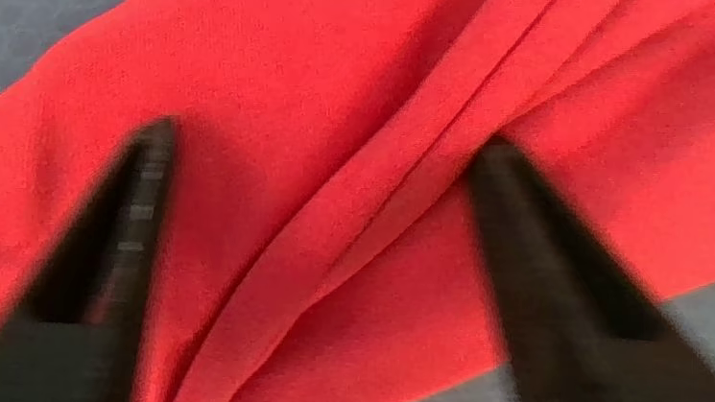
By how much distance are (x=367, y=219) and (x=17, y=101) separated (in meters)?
0.07

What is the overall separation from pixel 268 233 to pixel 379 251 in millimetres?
24

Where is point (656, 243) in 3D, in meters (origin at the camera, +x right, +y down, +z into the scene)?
(0.061, 0.008, 0.139)

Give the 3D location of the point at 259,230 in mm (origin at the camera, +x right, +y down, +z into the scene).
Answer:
(-21, 6, 133)

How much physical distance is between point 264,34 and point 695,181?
93 millimetres

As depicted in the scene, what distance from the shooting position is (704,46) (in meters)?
0.14

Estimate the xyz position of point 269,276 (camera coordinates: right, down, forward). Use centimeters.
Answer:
(-1.9, 1.6, 12.9)

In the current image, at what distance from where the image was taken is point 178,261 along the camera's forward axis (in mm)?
130

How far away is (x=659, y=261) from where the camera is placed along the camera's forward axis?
139 millimetres

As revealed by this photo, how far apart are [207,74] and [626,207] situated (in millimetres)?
90

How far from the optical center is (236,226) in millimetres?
132

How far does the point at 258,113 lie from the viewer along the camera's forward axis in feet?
0.42

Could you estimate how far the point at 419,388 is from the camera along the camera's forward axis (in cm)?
13.7

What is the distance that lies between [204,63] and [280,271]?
4.5cm

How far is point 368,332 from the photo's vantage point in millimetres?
138

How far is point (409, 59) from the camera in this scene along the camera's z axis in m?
0.13

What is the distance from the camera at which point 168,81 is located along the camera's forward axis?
0.402 ft

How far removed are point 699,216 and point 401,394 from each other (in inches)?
2.81
